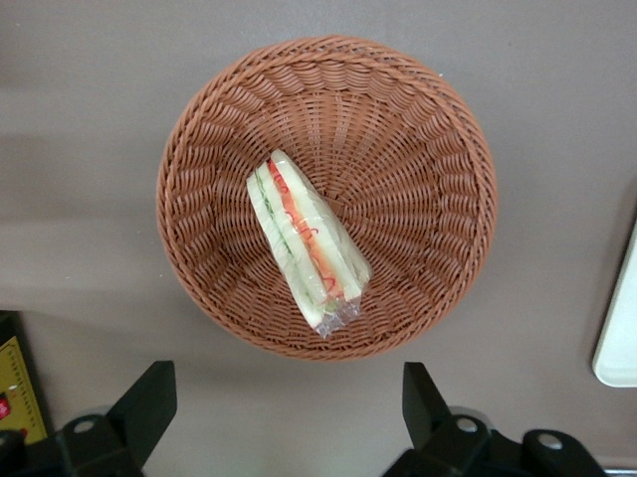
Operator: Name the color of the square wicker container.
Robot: It's round, not square; reddish-brown.
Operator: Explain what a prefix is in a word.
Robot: A prefix is a group of letters added to the start of a word to change its meaning.
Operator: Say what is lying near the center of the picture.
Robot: A wrapped sandwich
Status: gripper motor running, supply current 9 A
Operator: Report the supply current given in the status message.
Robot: 9 A
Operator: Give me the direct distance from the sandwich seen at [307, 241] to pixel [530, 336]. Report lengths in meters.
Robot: Approx. 0.309 m
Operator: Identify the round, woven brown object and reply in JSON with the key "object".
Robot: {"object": "basket"}
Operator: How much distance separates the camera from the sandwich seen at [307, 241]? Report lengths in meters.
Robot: Approx. 0.300 m
